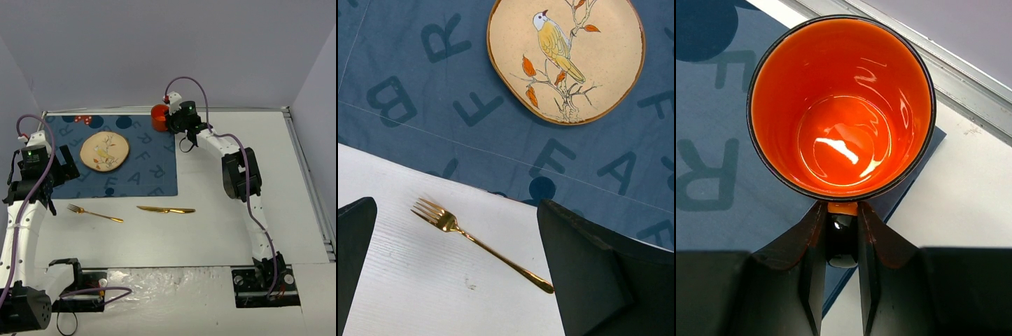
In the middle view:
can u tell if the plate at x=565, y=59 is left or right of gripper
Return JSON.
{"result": "right"}
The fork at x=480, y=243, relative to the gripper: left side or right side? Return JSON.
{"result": "right"}
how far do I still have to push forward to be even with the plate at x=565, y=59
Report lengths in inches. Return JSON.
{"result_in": 9.8}
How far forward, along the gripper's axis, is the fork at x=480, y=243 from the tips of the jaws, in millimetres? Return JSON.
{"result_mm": 65}
